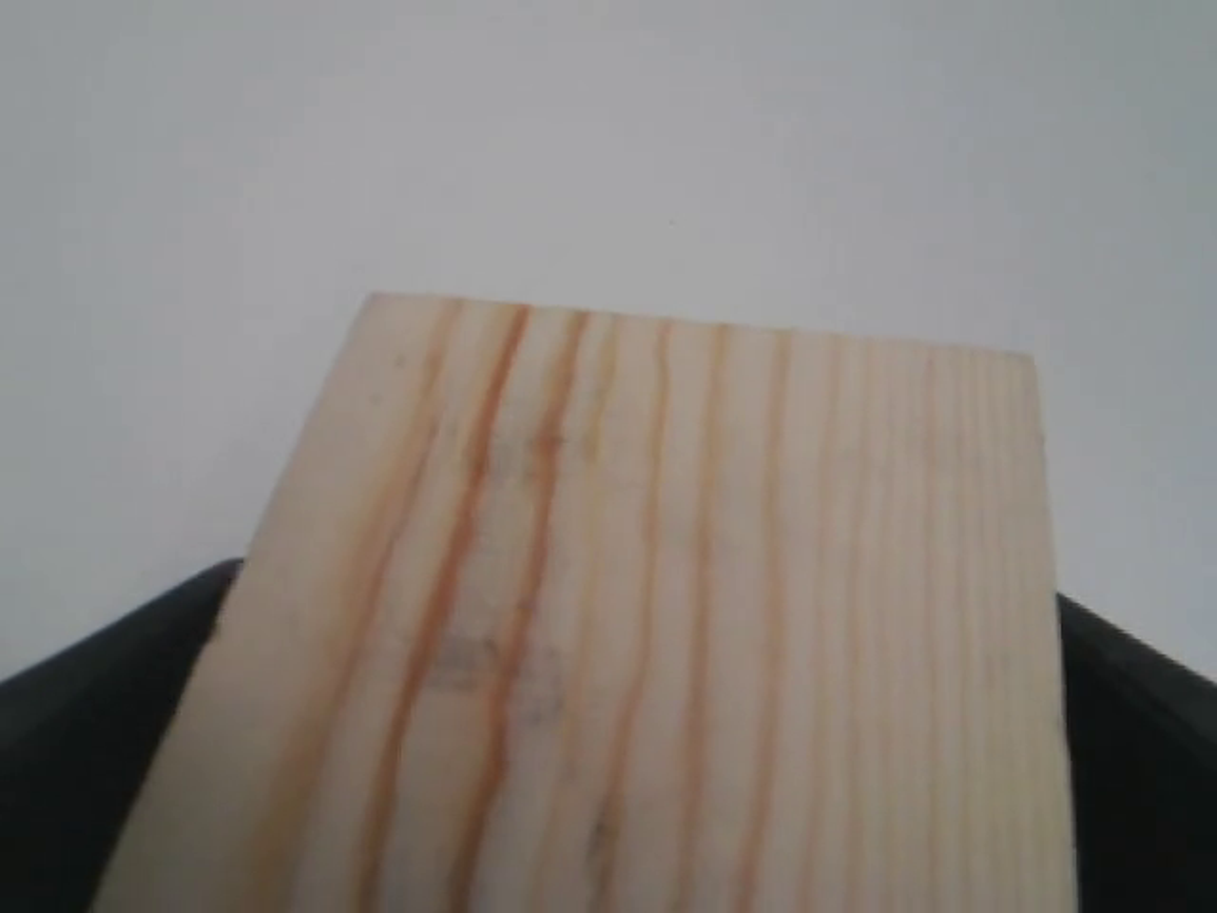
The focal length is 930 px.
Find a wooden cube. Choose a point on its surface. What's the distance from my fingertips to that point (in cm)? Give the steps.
Where the fingertips would meet: at (619, 681), depth ≈ 12.0 cm
Wooden cube: at (628, 628), depth ≈ 8.8 cm
Ahead = object depth − fingertip depth = 8.8 − 12.0 = -3.2 cm
Right of the fingertips ≈ 0.0 cm
Down from the fingertips ≈ -1.4 cm
Straight-line distance = √(ahead² + right² + down²) = √((-3.2)² + 0.0² + (-1.4)²) = 3.5 cm
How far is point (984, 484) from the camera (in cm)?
9.5
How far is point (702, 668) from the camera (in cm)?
8.6
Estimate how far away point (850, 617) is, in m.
0.088
